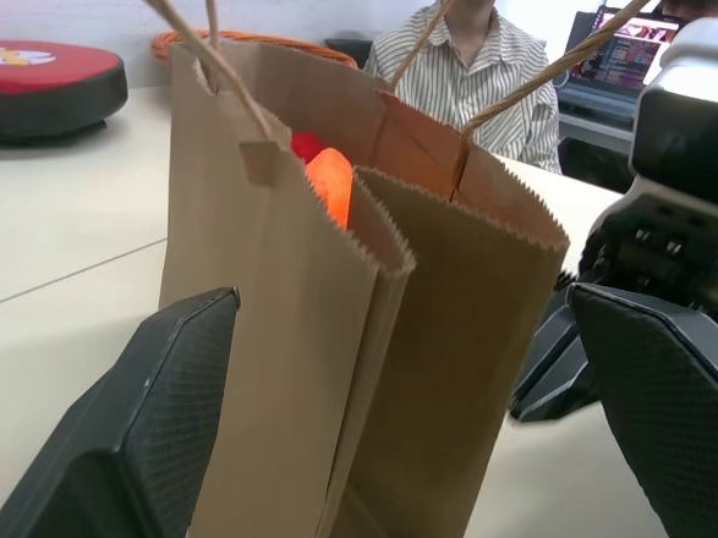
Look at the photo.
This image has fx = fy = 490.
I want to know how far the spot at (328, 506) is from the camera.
9.9cm
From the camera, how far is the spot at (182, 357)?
7.1cm
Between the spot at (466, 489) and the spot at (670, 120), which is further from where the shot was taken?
the spot at (670, 120)
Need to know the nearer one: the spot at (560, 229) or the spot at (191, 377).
the spot at (191, 377)
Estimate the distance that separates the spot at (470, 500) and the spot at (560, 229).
6.6cm
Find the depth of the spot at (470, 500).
11.3cm
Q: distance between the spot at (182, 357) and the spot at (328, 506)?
5.0cm
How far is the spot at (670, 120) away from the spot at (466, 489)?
14.3cm
